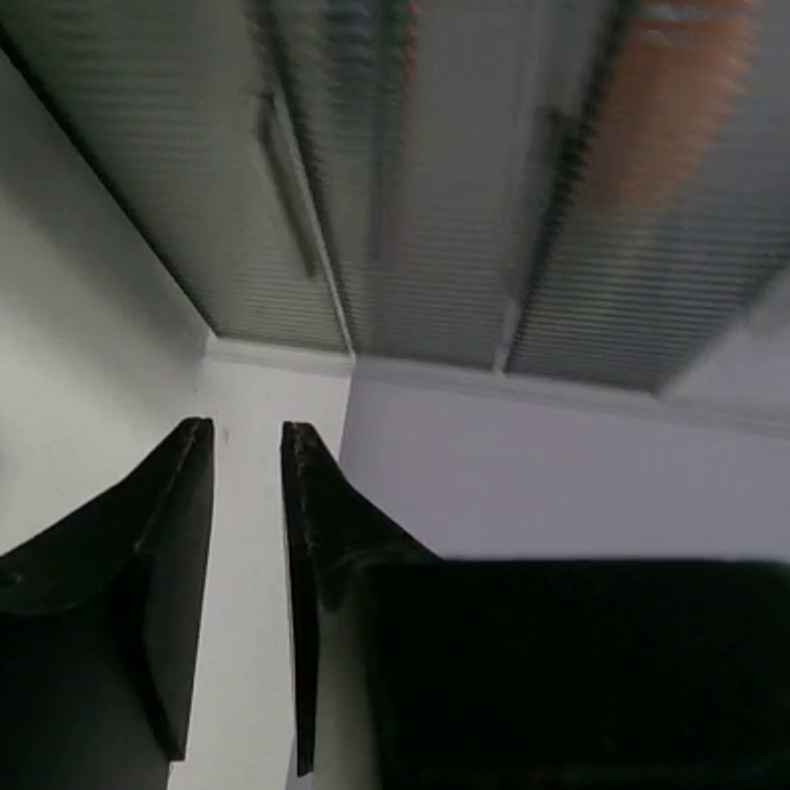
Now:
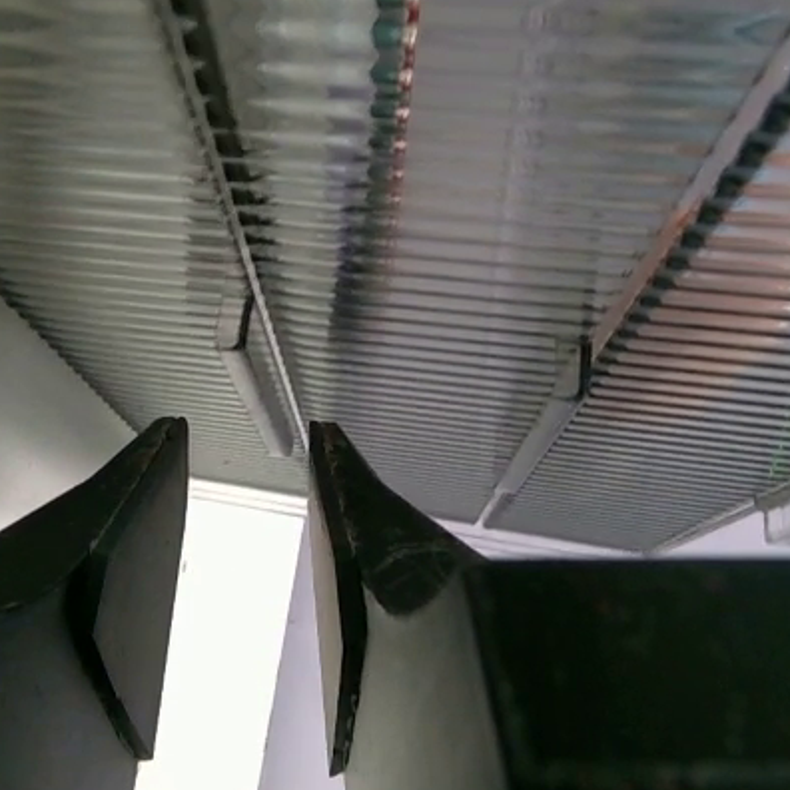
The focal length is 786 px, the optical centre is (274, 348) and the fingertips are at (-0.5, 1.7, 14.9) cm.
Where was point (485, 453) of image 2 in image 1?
[491, 275]
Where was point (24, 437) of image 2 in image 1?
[76, 283]
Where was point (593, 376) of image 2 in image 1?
[571, 166]
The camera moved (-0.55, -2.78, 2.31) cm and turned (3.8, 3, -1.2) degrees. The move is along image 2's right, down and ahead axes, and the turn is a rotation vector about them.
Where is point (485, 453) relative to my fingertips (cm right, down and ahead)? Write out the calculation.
In image 1: (491, 275)
Lens distortion: small
Without the rotation = (491, 275) rotated by (-3.8, -3, 1.2) degrees = (447, 332)
Parallax in y = 332 − 453 = -121 px
Pixels from centre = 332 − 348 = -16 px
Depth = (focal length × move down − pixels from centre × move ahead) / parallax = (786 × (-2.78) − (-16) × 2.31) / (-121) = (-2185.08 − (-36.96)) / (-121) = -2148.12 / (-121) = 17.8 cm
Right of the camera = (x − centre x) × depth / focal length = (485 − 274) × 17.8 / 786 = 4.8 cm
Down from the camera = (y − centre y) × depth / focal length = (453 − 348) × 17.8 / 786 = 2.4 cm
Offset = (right, down, depth) − fingertips = (4.8, 2.4, 17.8) − (-0.5, 1.7, 14.9) = (5.3, 0.7, 2.9) cm
Would the fingertips close on that exact spot? no
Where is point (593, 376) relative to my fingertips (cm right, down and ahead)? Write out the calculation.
In image 1: (571, 166)
Lens distortion: small
Without the rotation = (571, 166) rotated by (-3.8, -3, 1.2) degrees = (525, 229)
Parallax in y = 229 − 376 = -147 px
Pixels from centre = 229 − 348 = -119 px
Depth = (focal length × move down − pixels from centre × move ahead) / parallax = (786 × (-2.78) − (-119) × 2.31) / (-147) = (-2185.08 − (-274.89)) / (-147) = -1910.19 / (-147) = 13.0 cm
Right of the camera = (x − centre x) × depth / focal length = (593 − 274) × 13.0 / 786 = 5.3 cm
Down from the camera = (y − centre y) × depth / focal length = (376 − 348) × 13.0 / 786 = 0.5 cm
Offset = (right, down, depth) − fingertips = (5.3, 0.5, 13.0) − (-0.5, 1.7, 14.9) = (5.8, -1.2, -1.9) cm
Would the fingertips close on that exact spot? no
